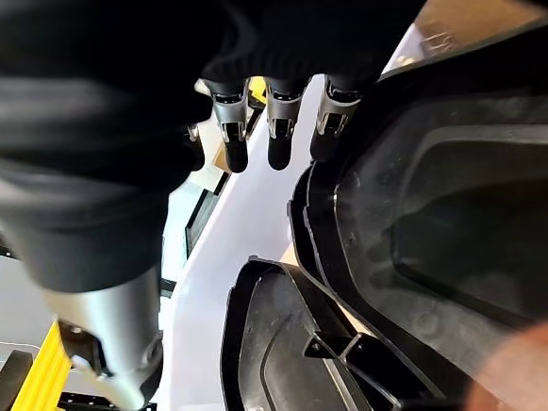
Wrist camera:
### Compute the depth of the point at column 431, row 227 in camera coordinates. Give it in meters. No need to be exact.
Approximately 0.14 m

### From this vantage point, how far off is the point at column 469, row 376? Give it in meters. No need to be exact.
Approximately 0.11 m

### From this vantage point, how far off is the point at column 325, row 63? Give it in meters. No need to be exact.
Approximately 0.08 m

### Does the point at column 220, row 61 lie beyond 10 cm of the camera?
No

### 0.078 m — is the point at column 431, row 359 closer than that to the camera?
No

